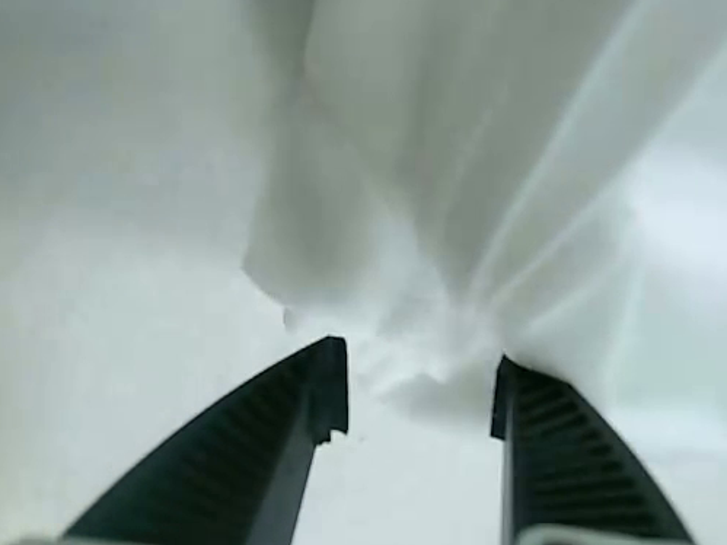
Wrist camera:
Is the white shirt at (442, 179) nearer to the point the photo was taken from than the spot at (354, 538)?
Yes
